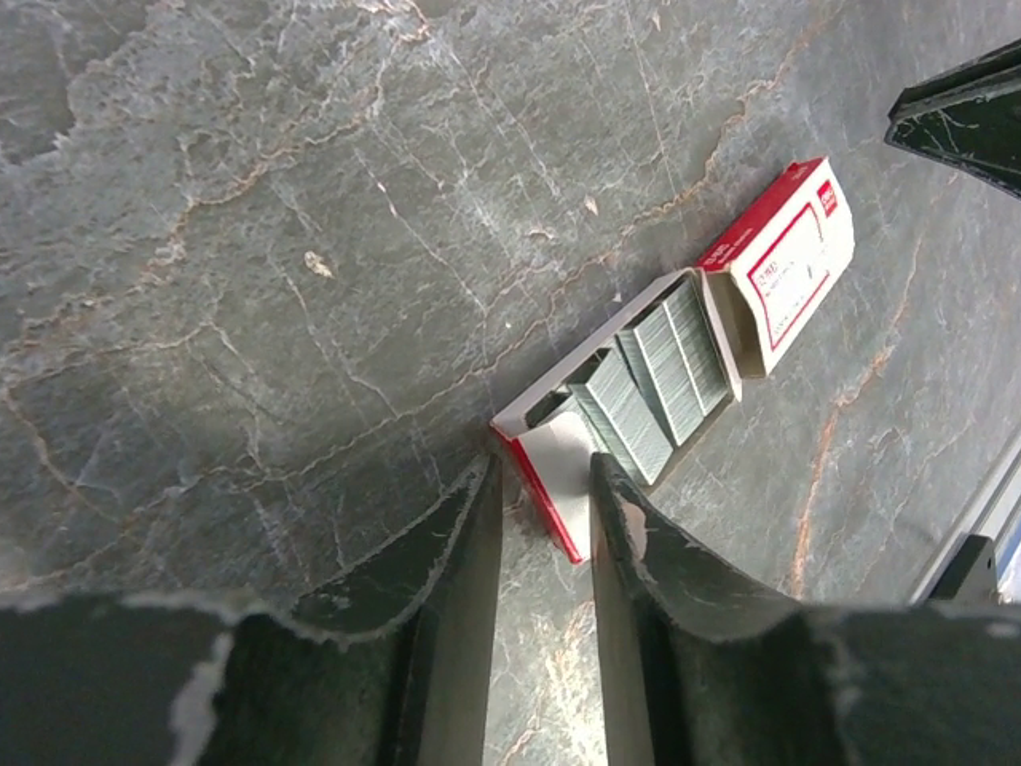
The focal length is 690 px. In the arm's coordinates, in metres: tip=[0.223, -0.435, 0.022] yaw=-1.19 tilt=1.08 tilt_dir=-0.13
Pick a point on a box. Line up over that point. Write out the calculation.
Box: pixel (763, 275)
Going straight down, the gripper lands at: (542, 471)
Offset right in the picture ≈ 0.074 m
Offset up in the picture ≈ 0.048 m
Picture right, in the arm's axes = (cos(yaw), sin(yaw)) = (cos(-1.19), sin(-1.19)) = (0.372, -0.928)
Picture up, in the arm's axes = (-sin(yaw), cos(yaw)) = (0.928, 0.372)
Move = offset right × picture right + offset up × picture up = 0.074 × (0.372, -0.928) + 0.048 × (0.928, 0.372) = (0.072, -0.051) m
Goal = tip + move = (0.223, -0.435) + (0.072, -0.051) = (0.295, -0.486) m
Length of the move = √(0.072² + (-0.051)²) = 0.088 m
Lined up before the move (within 0.02 m)? 0.088 ≥ 0.02, so no
